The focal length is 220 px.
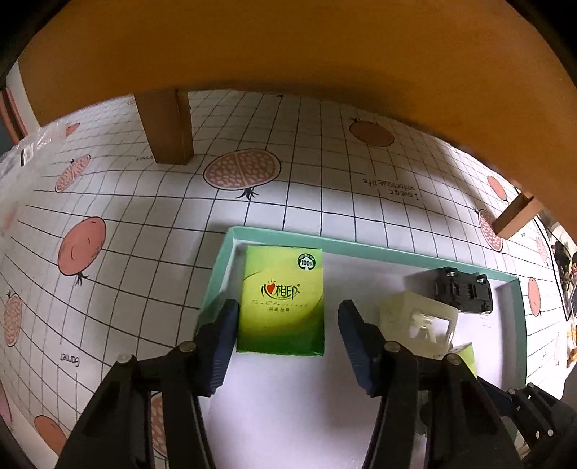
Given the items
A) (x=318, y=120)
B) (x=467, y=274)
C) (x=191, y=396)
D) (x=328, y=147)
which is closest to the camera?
(x=191, y=396)

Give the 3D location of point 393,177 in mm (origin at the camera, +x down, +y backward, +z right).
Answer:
(-78, -216, 117)

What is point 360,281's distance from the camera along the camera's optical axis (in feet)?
0.493

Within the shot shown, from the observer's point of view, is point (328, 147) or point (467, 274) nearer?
point (467, 274)

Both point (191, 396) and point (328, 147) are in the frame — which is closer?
point (191, 396)

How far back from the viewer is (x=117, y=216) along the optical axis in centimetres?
15.8

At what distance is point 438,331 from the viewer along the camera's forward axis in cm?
11.2

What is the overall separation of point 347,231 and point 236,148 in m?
0.140

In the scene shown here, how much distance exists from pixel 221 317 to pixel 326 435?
0.332ft

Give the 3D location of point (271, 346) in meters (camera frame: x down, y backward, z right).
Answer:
(0.051, -0.105, -0.008)

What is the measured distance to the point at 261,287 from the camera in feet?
0.385

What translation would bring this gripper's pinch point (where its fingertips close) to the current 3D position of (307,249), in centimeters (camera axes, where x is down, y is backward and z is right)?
(-3.3, -0.1, 1.2)

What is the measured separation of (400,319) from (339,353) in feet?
0.143

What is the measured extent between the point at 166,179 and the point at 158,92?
0.084 metres

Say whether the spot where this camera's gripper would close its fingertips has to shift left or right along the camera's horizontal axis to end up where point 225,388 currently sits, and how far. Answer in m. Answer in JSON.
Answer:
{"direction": "left", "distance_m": 0.037}

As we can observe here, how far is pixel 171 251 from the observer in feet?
0.491

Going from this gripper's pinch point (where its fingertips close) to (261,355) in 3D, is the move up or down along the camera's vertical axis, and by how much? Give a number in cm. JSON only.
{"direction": "down", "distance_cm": 3.1}

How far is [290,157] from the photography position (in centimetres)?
21.0

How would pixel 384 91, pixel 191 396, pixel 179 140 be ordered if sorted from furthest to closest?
pixel 179 140, pixel 384 91, pixel 191 396

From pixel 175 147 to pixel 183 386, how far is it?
0.640 feet

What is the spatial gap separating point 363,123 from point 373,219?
6.93 inches

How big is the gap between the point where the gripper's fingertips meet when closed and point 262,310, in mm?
23

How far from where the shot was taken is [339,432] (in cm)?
10.1

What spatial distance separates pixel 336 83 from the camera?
10.8 cm

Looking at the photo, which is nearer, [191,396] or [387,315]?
[191,396]

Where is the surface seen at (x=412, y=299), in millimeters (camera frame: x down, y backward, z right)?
(32, -116, 76)

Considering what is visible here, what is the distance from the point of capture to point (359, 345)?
0.081 meters
